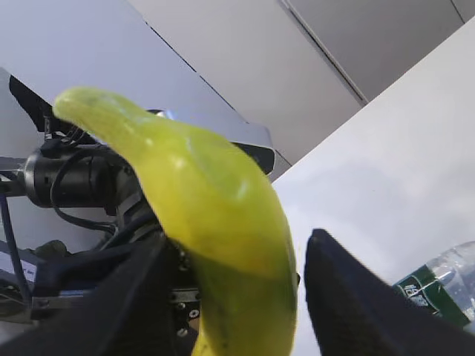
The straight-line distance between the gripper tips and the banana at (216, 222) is 2 cm.
